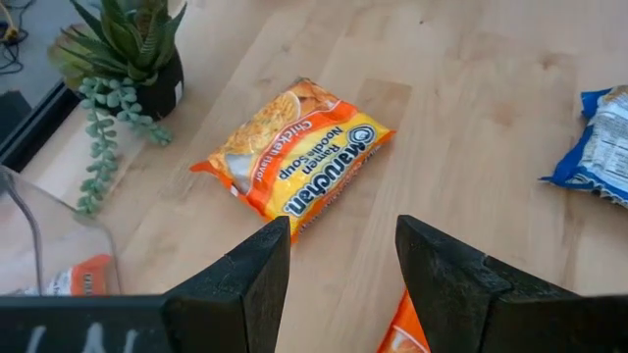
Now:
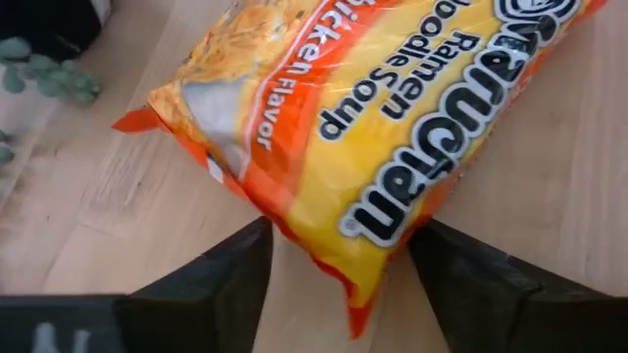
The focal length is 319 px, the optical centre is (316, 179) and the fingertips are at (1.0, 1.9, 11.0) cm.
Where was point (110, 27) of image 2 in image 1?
[180, 108]
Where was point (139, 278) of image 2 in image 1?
[186, 233]
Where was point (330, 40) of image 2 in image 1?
[286, 142]
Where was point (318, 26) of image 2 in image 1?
[282, 136]
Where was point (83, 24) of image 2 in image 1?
[168, 105]
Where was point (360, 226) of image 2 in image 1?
[290, 209]
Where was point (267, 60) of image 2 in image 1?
[261, 147]
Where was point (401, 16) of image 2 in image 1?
[314, 136]
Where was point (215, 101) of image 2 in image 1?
[240, 162]
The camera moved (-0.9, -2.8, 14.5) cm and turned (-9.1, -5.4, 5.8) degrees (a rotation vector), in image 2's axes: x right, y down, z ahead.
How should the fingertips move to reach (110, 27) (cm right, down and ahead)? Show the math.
Same point in image 1: (180, 108)
Lens distortion: small
Corrected for the turn = (180, 108) rotated by (9.1, 5.4, -5.8) degrees = (200, 69)
Shift in x = 200 - 110 = 90 px
Pixels from centre = 200 - 316 = -116 px
Depth = (focal length * move right - pixels from centre * move ahead) / shift = (319 * (-0.9) - (-116) * 14.5) / 90 = (-287.1 - (-1682)) / 90 = 1394.9 / 90 = 15.5 cm
Right of the camera: about -10.2 cm
Down from the camera: about -7.4 cm
From the fingertips = (right, down, depth) - fingertips = (-10.2, -7.4, 15.5) - (1.0, 1.9, 11.0) = (-11.2, -9.3, 4.5) cm
Between the fingers? no
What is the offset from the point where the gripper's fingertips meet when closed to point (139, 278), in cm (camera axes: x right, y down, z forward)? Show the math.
Same point in image 1: (186, 233)
Lens distortion: small
Corrected for the turn = (186, 233) rotated by (9.1, 5.4, -5.8) degrees = (225, 192)
Shift in x = 225 - 139 = 86 px
Pixels from centre = 225 - 316 = -91 px
Depth = (focal length * move right - pixels from centre * move ahead) / shift = (319 * (-0.9) - (-91) * 14.5) / 86 = (-287.1 - (-1319.5)) / 86 = 1032.4 / 86 = 12.0 cm
Right of the camera = (x - centre x) * depth / focal length = (139 - 316) * 12.0 / 319 = -6.7 cm
Down from the camera = (y - centre y) * depth / focal length = (278 - 179) * 12.0 / 319 = 3.7 cm
From the fingertips = (right, down, depth) - fingertips = (-6.7, 3.7, 12.0) - (1.0, 1.9, 11.0) = (-7.7, 1.8, 1.0) cm
Between the fingers? no
